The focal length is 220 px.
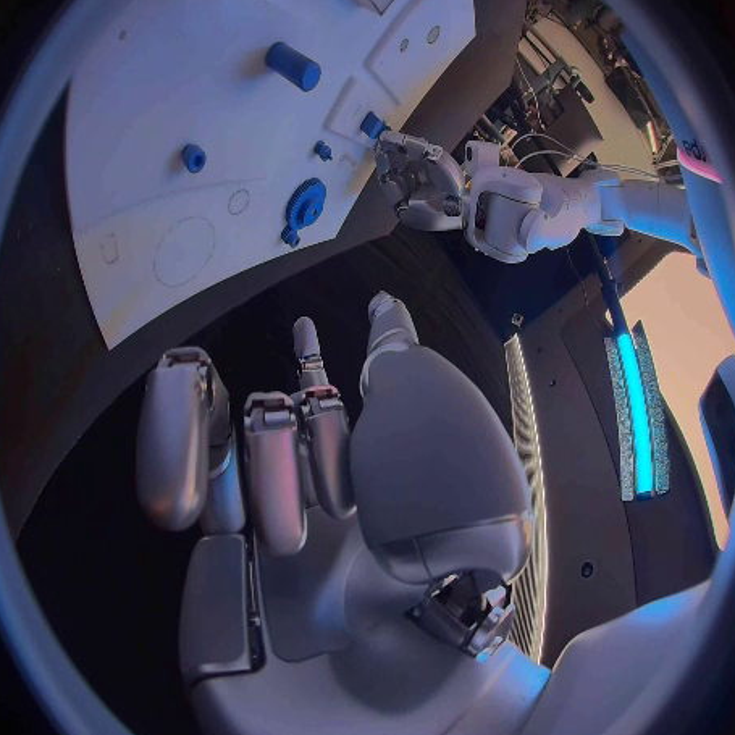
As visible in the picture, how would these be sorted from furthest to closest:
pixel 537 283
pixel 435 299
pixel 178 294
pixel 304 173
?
1. pixel 537 283
2. pixel 435 299
3. pixel 304 173
4. pixel 178 294

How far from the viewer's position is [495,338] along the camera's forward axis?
2.368m

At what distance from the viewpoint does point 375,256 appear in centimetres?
133.2

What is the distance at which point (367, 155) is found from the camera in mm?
268

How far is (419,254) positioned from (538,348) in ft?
4.903

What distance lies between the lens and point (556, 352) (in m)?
1.598

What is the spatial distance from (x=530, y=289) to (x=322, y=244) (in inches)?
104.11

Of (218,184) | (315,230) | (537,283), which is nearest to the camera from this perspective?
(218,184)

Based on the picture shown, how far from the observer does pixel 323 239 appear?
380 millimetres

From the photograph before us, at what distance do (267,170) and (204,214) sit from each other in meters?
0.065

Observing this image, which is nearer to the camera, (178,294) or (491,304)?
(178,294)

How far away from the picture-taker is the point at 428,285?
169.7 cm

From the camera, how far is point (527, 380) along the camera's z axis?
5.864 feet

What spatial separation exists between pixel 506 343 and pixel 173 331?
116.90 inches

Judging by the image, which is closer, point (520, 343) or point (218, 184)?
point (218, 184)

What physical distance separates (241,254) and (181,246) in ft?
0.282

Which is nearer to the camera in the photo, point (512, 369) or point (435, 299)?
point (435, 299)

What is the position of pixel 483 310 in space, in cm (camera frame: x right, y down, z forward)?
(137.0, -53.7, 232.4)

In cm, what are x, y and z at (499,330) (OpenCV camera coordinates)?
(159.9, -36.3, 233.5)

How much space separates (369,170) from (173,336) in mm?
349

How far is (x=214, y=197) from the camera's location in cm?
13.3

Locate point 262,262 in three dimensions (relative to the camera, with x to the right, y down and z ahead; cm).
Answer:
(-15.1, -12.2, 28.0)

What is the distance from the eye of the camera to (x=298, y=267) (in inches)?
15.26
